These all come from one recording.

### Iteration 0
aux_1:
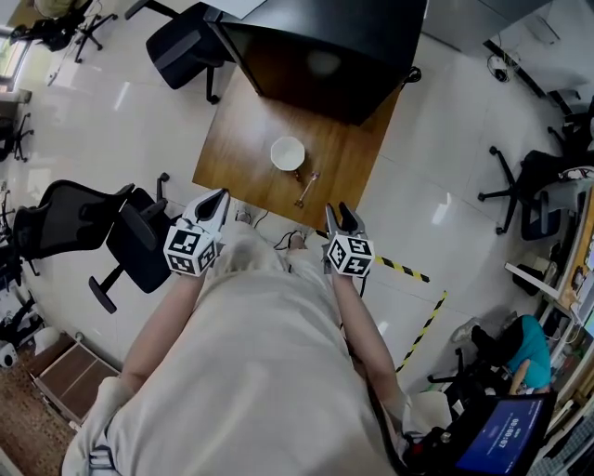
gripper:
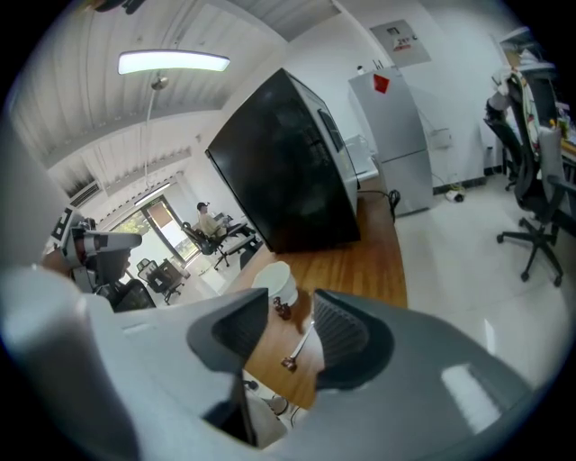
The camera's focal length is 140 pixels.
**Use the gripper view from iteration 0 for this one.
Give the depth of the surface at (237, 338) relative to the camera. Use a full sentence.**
The estimated depth of the surface at (237, 338) from the camera is 6.1 cm.

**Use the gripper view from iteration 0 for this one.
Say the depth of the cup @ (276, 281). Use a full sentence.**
The distance between the lens and the cup @ (276, 281) is 33.6 cm.


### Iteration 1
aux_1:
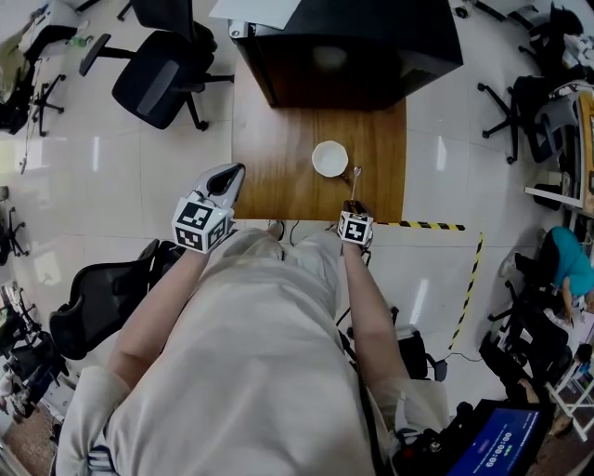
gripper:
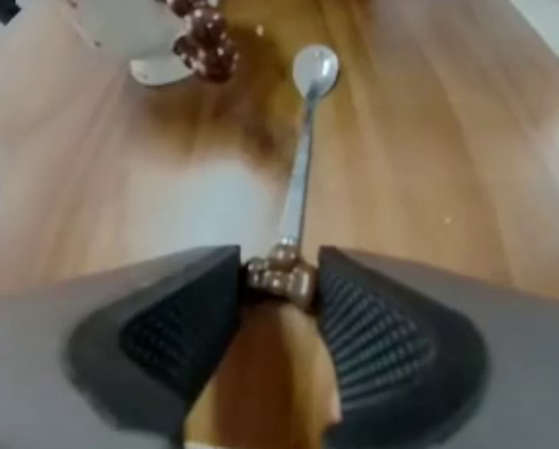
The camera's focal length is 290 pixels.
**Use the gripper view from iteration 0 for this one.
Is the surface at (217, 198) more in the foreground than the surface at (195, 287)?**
No

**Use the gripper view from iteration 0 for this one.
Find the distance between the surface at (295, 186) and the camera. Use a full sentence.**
The z-distance from the camera to the surface at (295, 186) is 33.9 cm.

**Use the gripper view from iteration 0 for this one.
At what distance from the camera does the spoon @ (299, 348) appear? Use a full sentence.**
The estimated depth of the spoon @ (299, 348) from the camera is 21.4 cm.

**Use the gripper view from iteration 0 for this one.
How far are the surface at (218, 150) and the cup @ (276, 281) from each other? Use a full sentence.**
The direct distance between the surface at (218, 150) and the cup @ (276, 281) works out to 42.9 cm.

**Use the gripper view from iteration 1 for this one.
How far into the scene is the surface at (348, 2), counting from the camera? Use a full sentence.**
The surface at (348, 2) appears at a camera distance of 17.5 cm.

